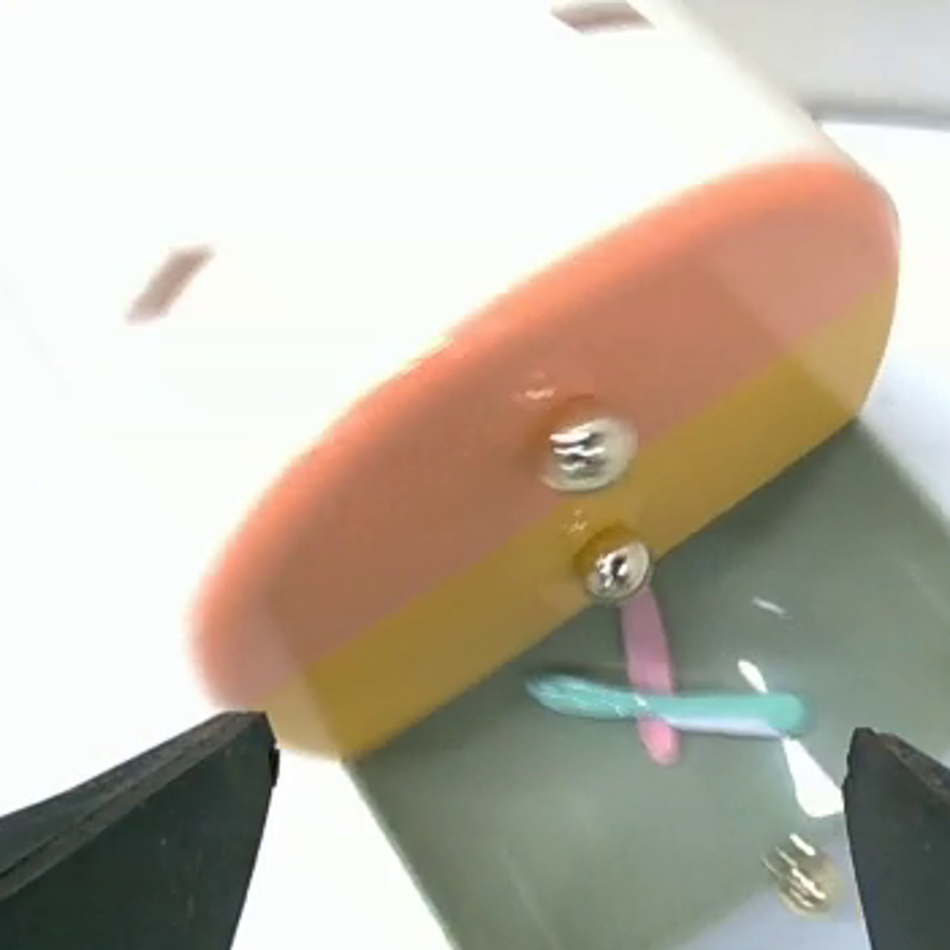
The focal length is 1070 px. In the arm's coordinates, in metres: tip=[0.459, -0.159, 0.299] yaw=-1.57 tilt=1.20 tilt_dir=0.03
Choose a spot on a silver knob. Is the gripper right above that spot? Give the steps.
Silver knob: at (590, 454)
Spot straight below the gripper: (631, 894)
Error right in the picture: about -0.001 m
Error up in the picture: about 0.087 m
Picture right, in the arm's axes = (cos(yaw), sin(yaw)) = (cos(-1.57), sin(-1.57)) = (0.001, -1.000)
Picture up, in the arm's axes = (-sin(yaw), cos(yaw)) = (1.000, 0.001)
Move = error right * picture right + error up * picture up = -0.001 * (0.001, -1.000) + 0.087 * (1.000, 0.001) = (0.087, 0.001) m
Target = tip + move = (0.459, -0.159) + (0.087, 0.001) = (0.546, -0.158) m
Distance to move = sqrt(0.087^2 + 0.001^2) = 0.087 m
Lined up (within 0.02 m)? 0.087 >= 0.02, so no
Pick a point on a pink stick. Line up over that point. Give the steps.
Pink stick: at (652, 658)
Spot straight below the gripper: (631, 894)
Error right in the picture: about 0.009 m
Error up in the picture: about 0.087 m
Picture right, in the arm's axes = (cos(yaw), sin(yaw)) = (cos(-1.57), sin(-1.57)) = (0.001, -1.000)
Picture up, in the arm's axes = (-sin(yaw), cos(yaw)) = (1.000, 0.001)
Move = error right * picture right + error up * picture up = 0.009 * (0.001, -1.000) + 0.087 * (1.000, 0.001) = (0.087, -0.009) m
Target = tip + move = (0.459, -0.159) + (0.087, -0.009) = (0.546, -0.168) m
Distance to move = sqrt(0.087^2 + (-0.009)^2) = 0.087 m
Lined up before moving (within 0.02 m)? 0.087 >= 0.02, so no
